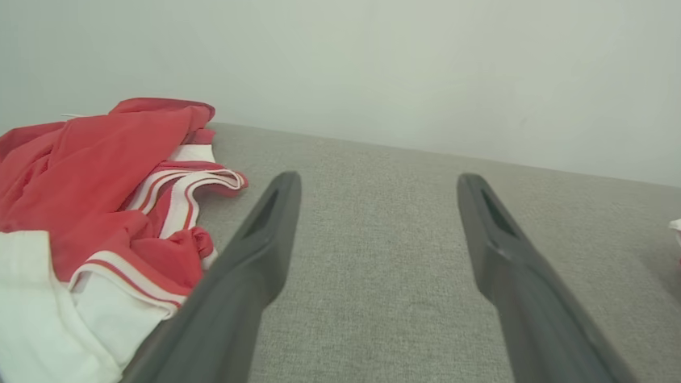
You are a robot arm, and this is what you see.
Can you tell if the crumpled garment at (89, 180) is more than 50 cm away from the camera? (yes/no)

no

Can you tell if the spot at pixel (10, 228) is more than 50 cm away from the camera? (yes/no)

no

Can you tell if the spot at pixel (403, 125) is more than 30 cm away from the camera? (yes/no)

yes

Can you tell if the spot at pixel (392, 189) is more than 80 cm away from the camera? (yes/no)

no

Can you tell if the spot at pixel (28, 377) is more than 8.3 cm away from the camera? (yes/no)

yes

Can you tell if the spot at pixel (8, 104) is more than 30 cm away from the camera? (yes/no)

yes

